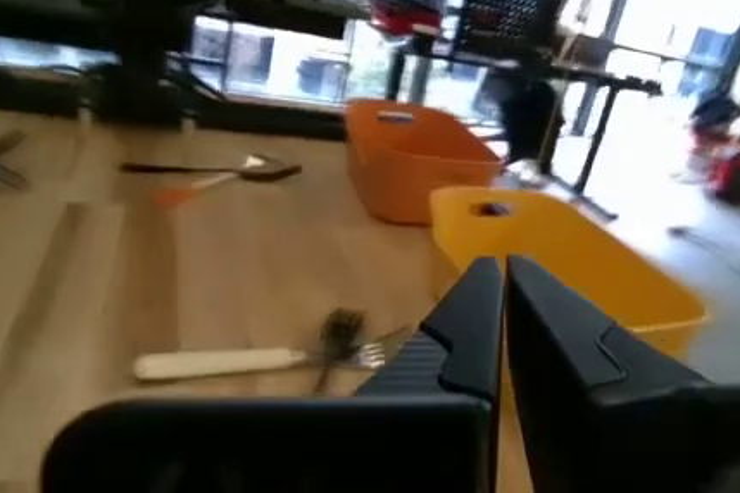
Q: Robot self-check: advance 3 inches in gripper direction; still short of the pale handle at pixel (x=157, y=366)? (Y/N)
A: Y
Q: With depth held fixed, what translation aligns the gripper with the pale handle at pixel (x=157, y=366)? Use inches. Just the number. Positive means left and up.
A: (+6.9, -5.9)
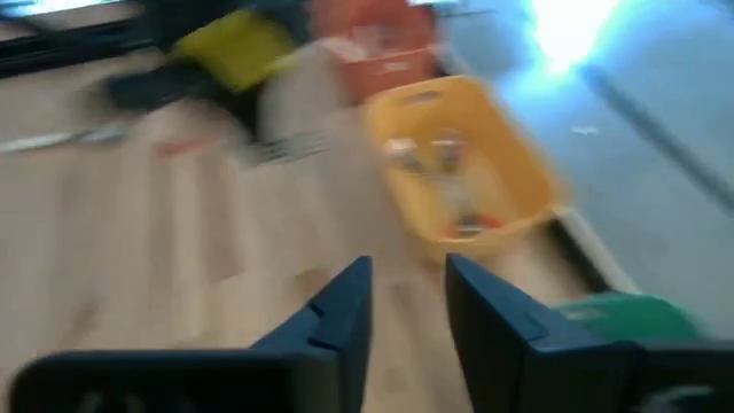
Q: Robot self-check: advance 8.8 inches in gripper direction; still short of the yellow bin at pixel (x=508, y=177)? (Y/N)
A: Y
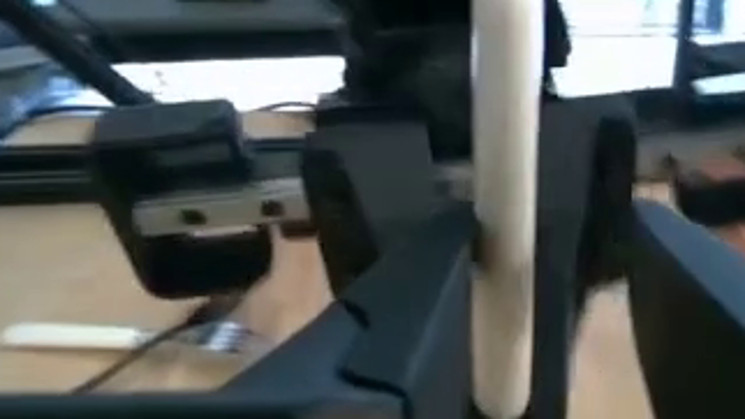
Q: Robot self-check: advance 20 inches in gripper direction; still short of the pale handle at pixel (x=26, y=336)? (Y/N)
A: N
